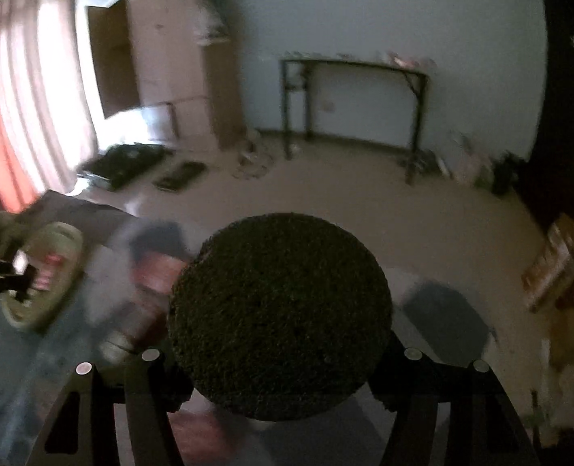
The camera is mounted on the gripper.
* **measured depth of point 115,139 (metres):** 2.11
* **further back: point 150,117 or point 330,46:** point 150,117
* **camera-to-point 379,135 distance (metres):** 1.80
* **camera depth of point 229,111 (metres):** 1.88
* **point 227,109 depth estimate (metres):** 1.84
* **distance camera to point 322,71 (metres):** 1.65
